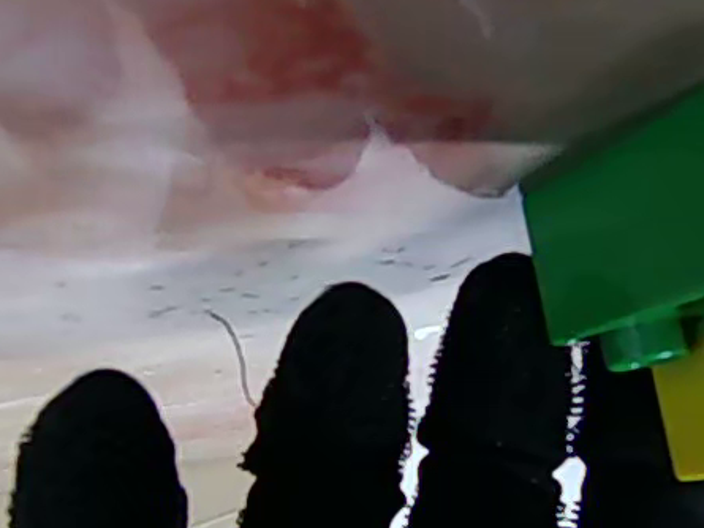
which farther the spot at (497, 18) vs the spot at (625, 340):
the spot at (625, 340)
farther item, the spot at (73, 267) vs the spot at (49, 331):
the spot at (49, 331)
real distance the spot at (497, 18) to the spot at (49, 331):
0.094 metres
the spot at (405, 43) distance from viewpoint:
0.069 metres
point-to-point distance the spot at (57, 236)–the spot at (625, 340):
0.062 metres
